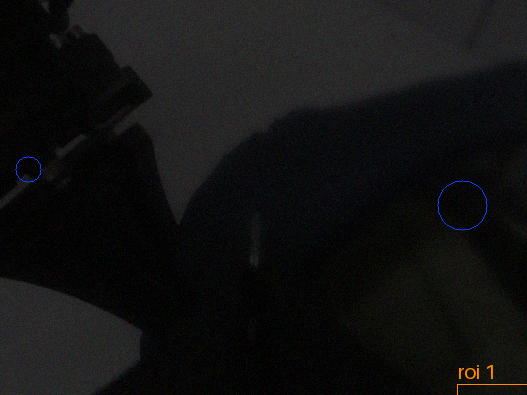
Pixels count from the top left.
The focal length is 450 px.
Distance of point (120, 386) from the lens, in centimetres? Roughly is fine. 6
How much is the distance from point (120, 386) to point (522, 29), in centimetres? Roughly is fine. 58
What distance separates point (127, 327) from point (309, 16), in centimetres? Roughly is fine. 46
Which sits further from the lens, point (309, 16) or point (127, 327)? point (309, 16)
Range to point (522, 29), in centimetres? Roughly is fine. 51
